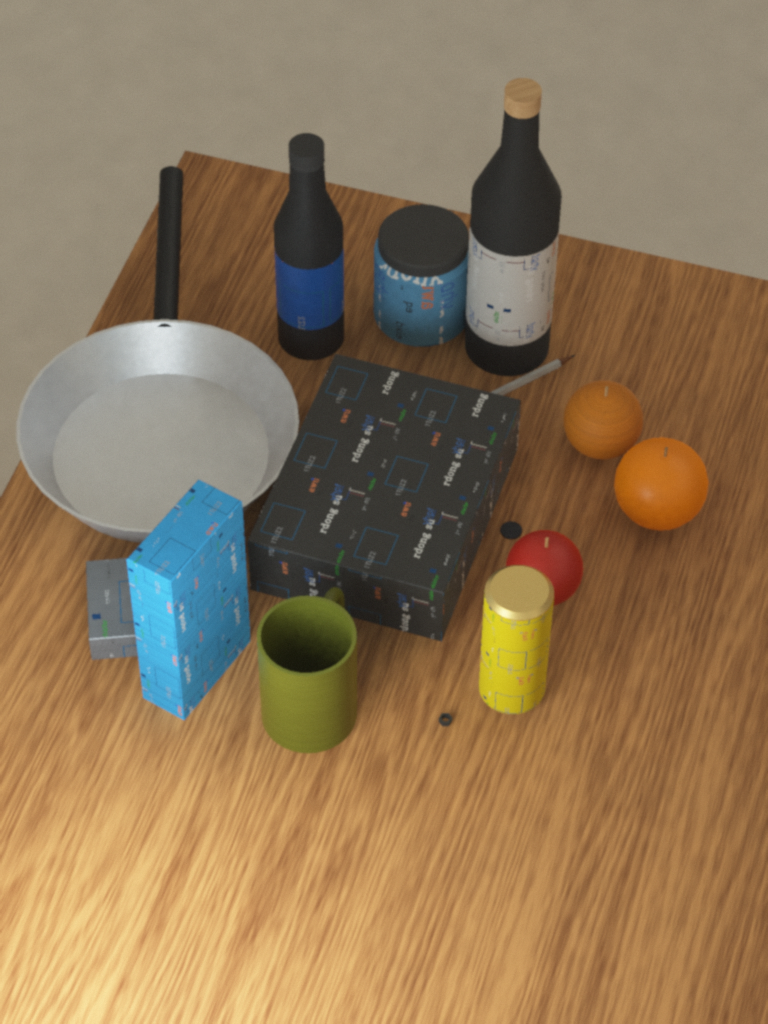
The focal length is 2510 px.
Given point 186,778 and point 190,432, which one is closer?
point 186,778

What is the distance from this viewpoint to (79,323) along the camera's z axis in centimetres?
311.7

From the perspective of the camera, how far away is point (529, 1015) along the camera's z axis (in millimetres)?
1835

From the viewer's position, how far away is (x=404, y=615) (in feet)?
6.68

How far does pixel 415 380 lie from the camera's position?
84.19 inches

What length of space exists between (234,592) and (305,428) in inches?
7.67

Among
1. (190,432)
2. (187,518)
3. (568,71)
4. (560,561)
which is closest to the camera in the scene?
(187,518)

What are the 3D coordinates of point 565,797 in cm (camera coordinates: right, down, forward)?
(14.1, 22.2, 195.3)

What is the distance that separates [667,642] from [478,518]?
0.18 meters

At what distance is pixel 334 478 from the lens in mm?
2069

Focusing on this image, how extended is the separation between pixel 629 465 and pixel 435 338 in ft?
0.82

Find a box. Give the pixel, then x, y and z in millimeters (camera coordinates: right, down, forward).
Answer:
[190,598], at (-146, 65, 1901)

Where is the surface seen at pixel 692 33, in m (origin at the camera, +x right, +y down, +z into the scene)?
(0.426, -0.661, 3.469)

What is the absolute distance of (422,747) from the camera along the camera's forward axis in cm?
198.2

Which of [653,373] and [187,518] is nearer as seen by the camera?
[187,518]

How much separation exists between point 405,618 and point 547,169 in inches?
15.43

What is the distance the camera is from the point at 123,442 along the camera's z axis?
85.62 inches

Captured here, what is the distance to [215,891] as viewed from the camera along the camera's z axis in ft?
6.23
